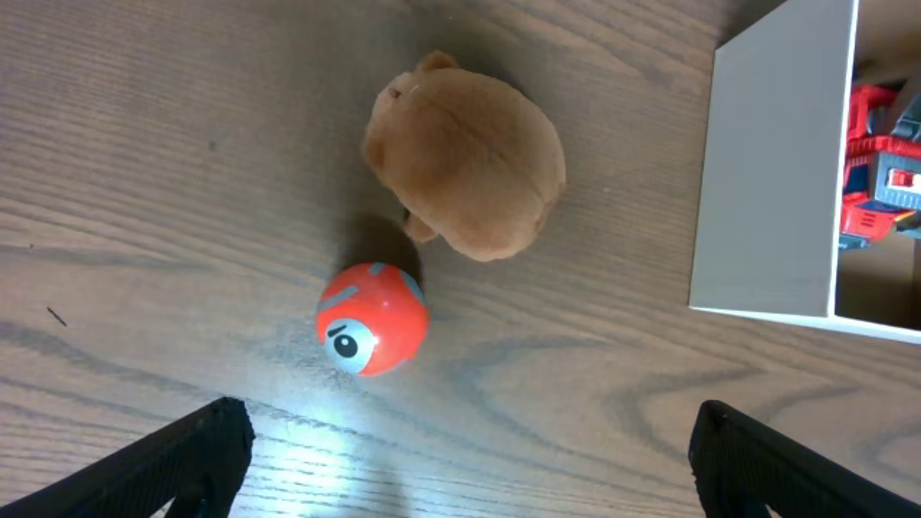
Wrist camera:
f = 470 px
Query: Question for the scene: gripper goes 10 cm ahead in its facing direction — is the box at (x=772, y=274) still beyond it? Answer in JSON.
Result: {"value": true}
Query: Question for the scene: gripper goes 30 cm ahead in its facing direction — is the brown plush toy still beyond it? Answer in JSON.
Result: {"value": false}
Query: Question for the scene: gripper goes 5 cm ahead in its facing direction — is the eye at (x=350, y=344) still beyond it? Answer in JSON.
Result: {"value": true}
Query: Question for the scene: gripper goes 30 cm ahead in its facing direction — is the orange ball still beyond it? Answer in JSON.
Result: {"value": false}
